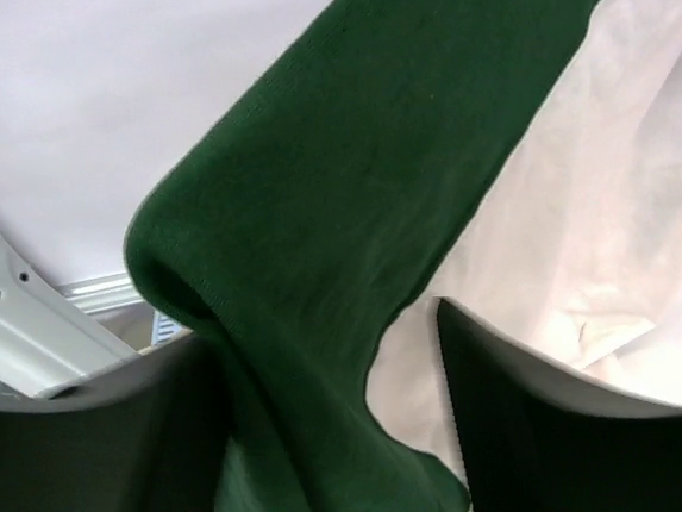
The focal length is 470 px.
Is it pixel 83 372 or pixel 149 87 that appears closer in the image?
pixel 83 372

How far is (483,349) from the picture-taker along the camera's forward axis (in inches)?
4.02

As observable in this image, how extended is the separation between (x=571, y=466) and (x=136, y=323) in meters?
0.621

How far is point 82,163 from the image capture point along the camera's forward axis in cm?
51.7

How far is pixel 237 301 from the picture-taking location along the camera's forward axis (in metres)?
0.099

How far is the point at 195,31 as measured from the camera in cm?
43.8

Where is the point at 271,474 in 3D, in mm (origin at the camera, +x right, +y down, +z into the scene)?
(-17, 54, 116)

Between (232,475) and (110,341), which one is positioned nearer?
(232,475)

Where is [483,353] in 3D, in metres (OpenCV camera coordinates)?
(0.031, 0.021, 0.100)

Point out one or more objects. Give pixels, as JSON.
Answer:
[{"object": "shirt", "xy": [355, 203]}]

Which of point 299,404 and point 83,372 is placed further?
point 83,372

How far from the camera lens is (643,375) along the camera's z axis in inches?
18.97

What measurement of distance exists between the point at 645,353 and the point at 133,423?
56.5 cm

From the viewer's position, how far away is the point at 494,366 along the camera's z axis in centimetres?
9.3

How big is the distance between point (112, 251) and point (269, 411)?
0.592 meters

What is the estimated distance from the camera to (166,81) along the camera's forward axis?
0.472 m

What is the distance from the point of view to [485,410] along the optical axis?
10.0 centimetres

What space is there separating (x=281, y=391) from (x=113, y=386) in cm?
3.8
